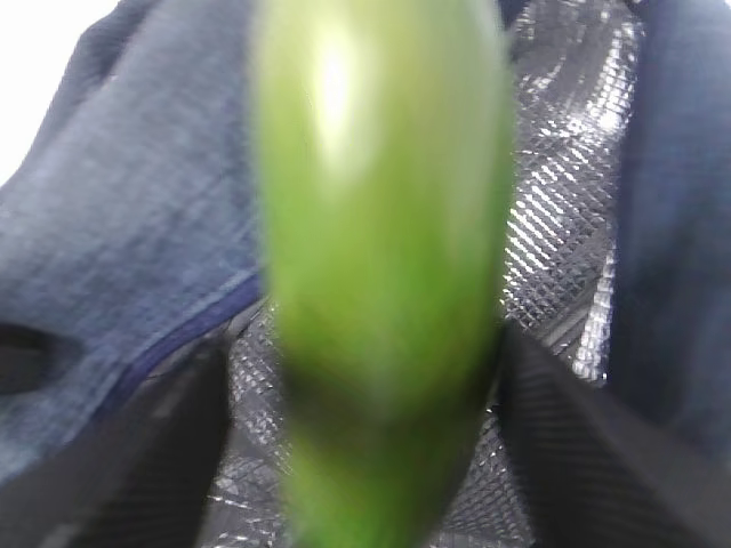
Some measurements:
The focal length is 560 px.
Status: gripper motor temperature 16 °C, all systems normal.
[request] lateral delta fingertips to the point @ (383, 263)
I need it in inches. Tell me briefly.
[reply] It comes to 0.1 inches to the right.
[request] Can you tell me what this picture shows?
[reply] A blurry, shiny green object is held up close to the camera, over a blue fabric bag with a silvery lining.
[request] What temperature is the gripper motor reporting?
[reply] The gripper motor is reporting 16 °C.
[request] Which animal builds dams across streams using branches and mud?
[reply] Beavers build dams across streams using branches and mud.
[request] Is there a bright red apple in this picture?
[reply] No, there isn't.
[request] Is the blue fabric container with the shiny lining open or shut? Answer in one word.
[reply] Open
